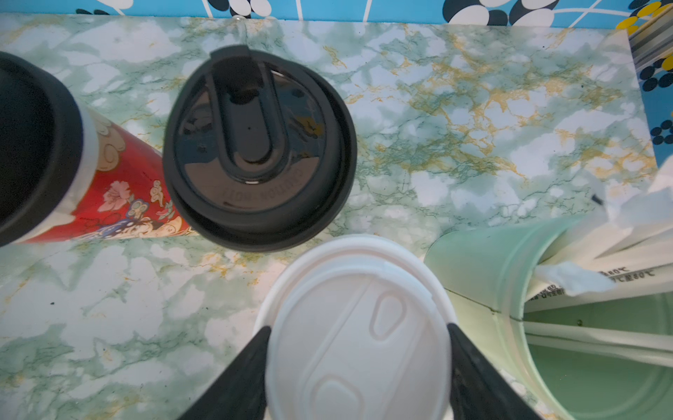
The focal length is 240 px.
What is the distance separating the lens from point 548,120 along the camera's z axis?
1.032 feet

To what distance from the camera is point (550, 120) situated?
1.033ft

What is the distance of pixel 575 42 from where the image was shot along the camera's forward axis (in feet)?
1.117

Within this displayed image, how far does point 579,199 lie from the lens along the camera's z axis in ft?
0.978

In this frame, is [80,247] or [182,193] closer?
[182,193]

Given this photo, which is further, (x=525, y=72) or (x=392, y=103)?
(x=525, y=72)

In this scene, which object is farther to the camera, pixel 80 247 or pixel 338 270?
pixel 80 247

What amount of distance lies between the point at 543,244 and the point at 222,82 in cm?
18.0

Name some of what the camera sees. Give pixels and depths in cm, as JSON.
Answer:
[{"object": "black-lidded cup", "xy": [255, 146], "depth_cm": 9.7}, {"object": "green straw cup", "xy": [491, 277], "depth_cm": 15.3}]

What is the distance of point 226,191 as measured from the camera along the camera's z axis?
0.312ft

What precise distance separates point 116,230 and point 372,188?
224 millimetres

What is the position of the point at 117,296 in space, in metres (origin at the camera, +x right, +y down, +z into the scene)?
(-0.242, 0.088, 0.245)

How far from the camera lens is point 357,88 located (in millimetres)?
304

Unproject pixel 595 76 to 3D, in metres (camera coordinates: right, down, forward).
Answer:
(0.349, -0.172, 0.332)

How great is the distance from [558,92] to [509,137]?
0.104m

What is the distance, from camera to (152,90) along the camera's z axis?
0.933 feet

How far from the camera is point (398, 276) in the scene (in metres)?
0.089

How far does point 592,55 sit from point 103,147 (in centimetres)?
55.6
